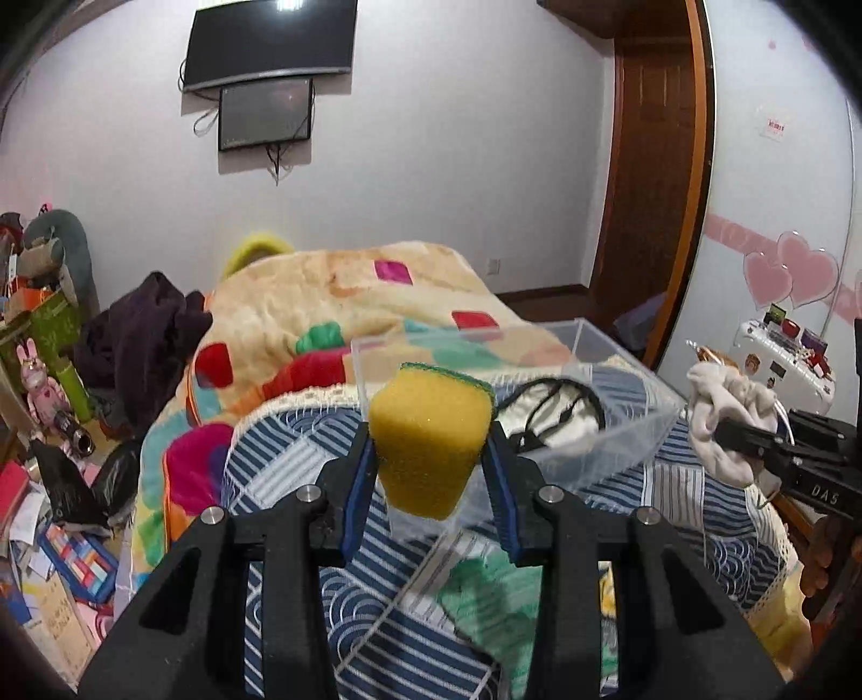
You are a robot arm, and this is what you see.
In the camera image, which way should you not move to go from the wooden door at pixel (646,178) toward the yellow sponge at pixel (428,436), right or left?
Right.
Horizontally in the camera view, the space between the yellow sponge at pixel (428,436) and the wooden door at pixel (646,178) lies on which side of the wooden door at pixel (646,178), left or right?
Left.
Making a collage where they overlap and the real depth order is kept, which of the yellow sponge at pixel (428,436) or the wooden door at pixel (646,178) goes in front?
The yellow sponge.
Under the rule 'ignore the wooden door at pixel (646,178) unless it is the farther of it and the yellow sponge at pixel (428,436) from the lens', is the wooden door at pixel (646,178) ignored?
No.
